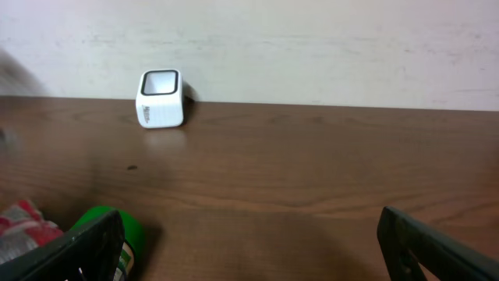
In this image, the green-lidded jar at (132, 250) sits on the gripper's left.
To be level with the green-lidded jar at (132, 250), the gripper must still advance 10.0 cm.
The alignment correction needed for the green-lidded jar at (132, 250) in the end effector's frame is 10.9 cm left and 12.3 cm down.
